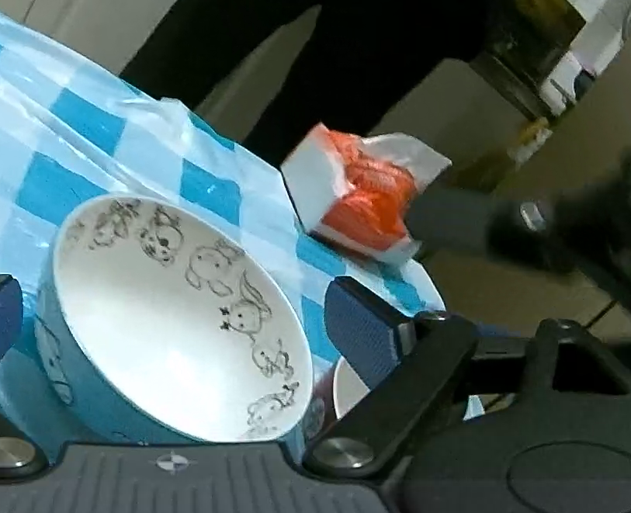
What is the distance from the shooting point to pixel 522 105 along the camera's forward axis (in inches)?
51.41

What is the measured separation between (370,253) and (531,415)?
413 mm

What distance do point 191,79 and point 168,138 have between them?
1.483ft

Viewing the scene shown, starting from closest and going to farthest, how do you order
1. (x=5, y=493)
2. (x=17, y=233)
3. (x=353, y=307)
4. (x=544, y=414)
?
1. (x=5, y=493)
2. (x=544, y=414)
3. (x=353, y=307)
4. (x=17, y=233)

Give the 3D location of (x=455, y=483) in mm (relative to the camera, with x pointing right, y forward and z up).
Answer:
(17, 62, -26)

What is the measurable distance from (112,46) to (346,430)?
1.125 metres

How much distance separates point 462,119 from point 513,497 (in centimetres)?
134.1

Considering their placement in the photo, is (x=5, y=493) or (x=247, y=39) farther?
(x=247, y=39)

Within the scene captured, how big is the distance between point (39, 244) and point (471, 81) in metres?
1.179

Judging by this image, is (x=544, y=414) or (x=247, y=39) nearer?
(x=544, y=414)

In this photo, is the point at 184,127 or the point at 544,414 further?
the point at 184,127

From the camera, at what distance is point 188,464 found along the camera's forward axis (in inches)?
2.51

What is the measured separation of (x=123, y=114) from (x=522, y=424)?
363 millimetres

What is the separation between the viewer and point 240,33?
0.777 m

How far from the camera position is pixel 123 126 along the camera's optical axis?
1.201 feet

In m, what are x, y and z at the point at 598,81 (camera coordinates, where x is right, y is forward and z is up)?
(0.517, 0.905, 0.277)

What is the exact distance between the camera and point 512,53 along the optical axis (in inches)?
49.68

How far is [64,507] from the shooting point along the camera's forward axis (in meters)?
0.053

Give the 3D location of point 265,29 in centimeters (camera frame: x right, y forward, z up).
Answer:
(-6.5, 78.7, 32.6)

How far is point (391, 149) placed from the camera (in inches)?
18.03

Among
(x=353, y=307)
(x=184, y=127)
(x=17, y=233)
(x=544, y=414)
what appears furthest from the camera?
(x=184, y=127)

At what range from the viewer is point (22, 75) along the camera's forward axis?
316 millimetres

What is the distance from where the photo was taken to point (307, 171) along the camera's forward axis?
1.469ft
